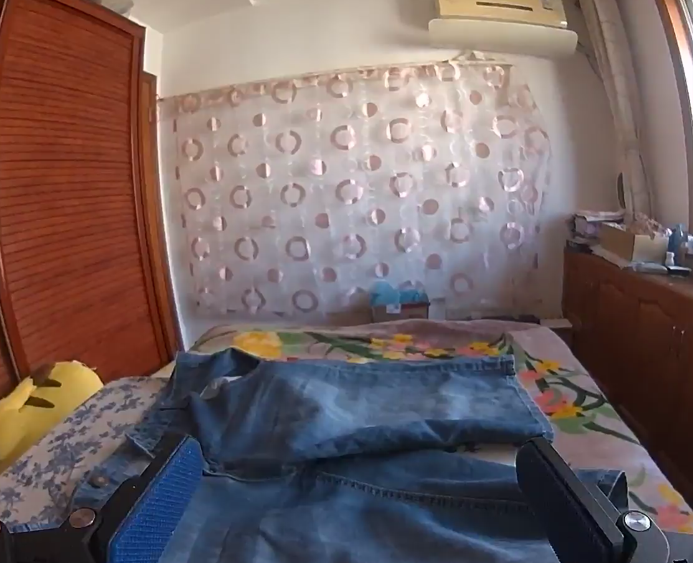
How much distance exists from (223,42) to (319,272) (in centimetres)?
167.7

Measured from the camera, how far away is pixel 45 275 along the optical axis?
2.796ft

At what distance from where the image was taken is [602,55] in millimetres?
1545

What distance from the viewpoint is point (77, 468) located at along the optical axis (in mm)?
350

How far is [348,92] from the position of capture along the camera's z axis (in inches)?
80.45

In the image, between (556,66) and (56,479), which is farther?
(556,66)

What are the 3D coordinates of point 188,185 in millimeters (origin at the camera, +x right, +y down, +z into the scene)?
(-994, -632, 2249)

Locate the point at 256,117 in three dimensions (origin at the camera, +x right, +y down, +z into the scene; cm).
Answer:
(-53.7, -99.5, 212.7)

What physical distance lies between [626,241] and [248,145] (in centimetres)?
209.9

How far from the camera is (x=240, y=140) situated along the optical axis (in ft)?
7.098

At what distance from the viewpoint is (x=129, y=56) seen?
1.171 metres

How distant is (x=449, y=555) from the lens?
207 millimetres

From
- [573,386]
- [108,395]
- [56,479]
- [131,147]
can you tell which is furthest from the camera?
[131,147]

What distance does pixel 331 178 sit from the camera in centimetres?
215.6

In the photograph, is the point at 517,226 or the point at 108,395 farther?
the point at 517,226

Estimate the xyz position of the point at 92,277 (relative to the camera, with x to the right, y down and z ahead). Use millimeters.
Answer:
(-829, -37, 1059)

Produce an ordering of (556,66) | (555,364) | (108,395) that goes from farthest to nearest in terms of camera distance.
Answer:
1. (556,66)
2. (555,364)
3. (108,395)

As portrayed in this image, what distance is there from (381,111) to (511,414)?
1.992 meters

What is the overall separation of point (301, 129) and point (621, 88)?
1842 mm

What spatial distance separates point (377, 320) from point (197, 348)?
0.967m

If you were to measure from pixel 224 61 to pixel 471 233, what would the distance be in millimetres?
1889

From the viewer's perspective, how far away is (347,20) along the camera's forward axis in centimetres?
197.1

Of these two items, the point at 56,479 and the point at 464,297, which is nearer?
the point at 56,479
